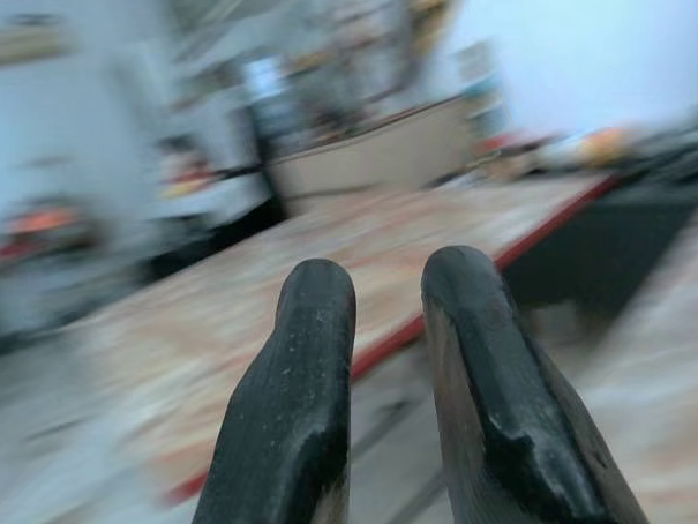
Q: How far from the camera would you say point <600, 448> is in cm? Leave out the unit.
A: 6.2
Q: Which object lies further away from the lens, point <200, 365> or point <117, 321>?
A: point <117, 321>
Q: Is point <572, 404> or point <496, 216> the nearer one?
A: point <572, 404>
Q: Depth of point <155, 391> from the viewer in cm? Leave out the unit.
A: 60.5
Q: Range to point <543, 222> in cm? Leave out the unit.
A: 79.6
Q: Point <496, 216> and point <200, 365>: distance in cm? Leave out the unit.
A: 58.4
